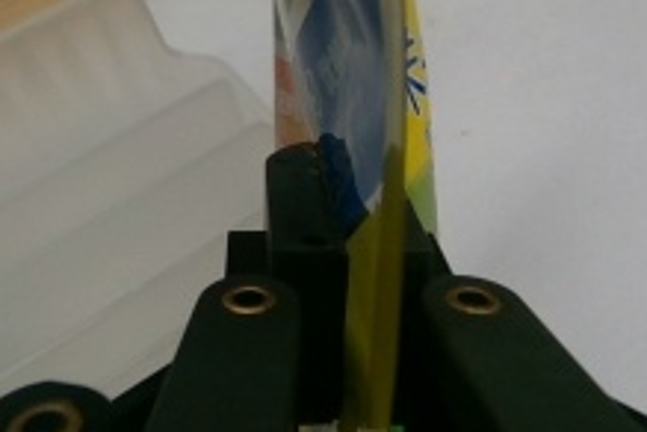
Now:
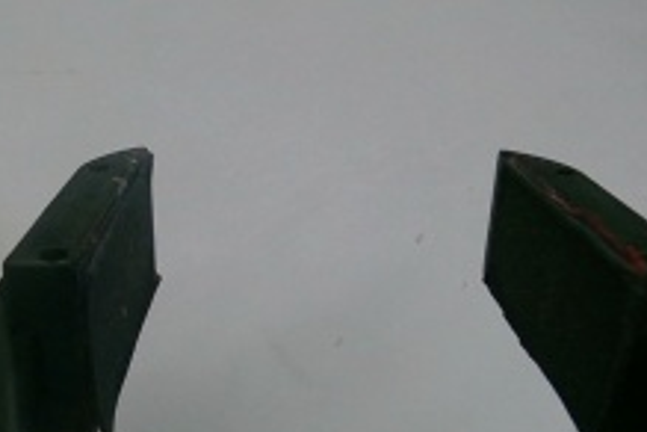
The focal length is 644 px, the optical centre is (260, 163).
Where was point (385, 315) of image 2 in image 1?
out of view
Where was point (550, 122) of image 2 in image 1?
out of view
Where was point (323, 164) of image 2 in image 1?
out of view
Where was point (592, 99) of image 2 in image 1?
out of view
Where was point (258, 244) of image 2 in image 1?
out of view
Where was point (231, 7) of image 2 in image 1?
[591, 19]
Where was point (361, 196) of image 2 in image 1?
out of view
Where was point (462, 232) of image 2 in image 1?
out of view
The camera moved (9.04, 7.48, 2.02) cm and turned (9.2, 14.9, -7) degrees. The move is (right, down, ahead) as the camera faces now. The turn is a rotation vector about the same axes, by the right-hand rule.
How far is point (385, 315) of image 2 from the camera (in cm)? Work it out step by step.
Match in image 1: out of view, so can't triangulate
Depth ≈ 20.2 cm
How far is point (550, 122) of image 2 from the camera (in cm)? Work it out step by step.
Match in image 1: out of view, so can't triangulate
Depth ≈ 28.4 cm
